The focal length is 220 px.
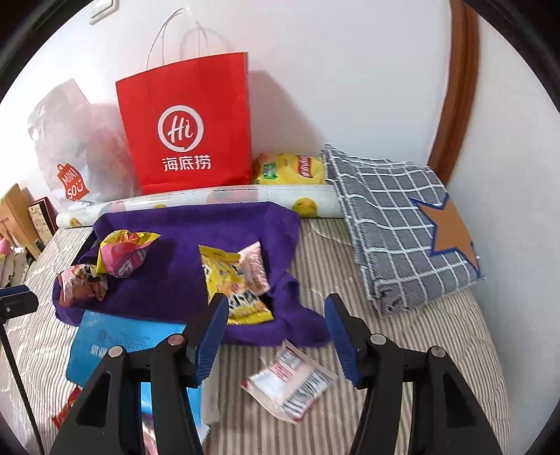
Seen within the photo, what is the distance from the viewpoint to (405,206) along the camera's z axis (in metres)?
0.330

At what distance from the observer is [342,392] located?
171mm

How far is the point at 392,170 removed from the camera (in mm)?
379

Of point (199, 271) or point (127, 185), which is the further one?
point (127, 185)

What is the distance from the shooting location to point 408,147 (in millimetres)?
422

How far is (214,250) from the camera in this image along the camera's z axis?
0.206 metres

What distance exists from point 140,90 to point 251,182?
0.264 m

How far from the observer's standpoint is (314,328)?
0.209 m

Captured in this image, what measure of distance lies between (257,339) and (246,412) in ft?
0.253

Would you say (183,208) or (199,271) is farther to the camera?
(183,208)

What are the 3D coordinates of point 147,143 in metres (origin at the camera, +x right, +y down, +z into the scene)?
(-0.229, -0.176, 0.300)

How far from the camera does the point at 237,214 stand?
1.096 ft

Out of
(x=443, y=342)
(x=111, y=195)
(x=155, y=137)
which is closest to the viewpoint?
(x=443, y=342)

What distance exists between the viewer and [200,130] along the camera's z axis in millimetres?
293

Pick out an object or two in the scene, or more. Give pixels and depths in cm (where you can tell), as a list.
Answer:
- striped bed (403, 343)
- small pink sachet (291, 382): 16.3 cm

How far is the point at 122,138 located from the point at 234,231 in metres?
0.347

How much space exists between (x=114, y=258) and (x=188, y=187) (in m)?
0.202

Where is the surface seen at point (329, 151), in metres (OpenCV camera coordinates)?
(0.090, -0.159, 0.342)
